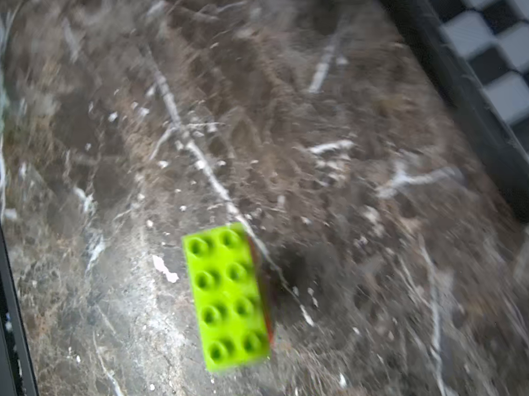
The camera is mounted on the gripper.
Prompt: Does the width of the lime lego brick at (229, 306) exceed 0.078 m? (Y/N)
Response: N

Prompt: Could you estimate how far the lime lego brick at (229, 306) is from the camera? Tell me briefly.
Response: In camera coordinates, the lime lego brick at (229, 306) has a depth of 150 mm.

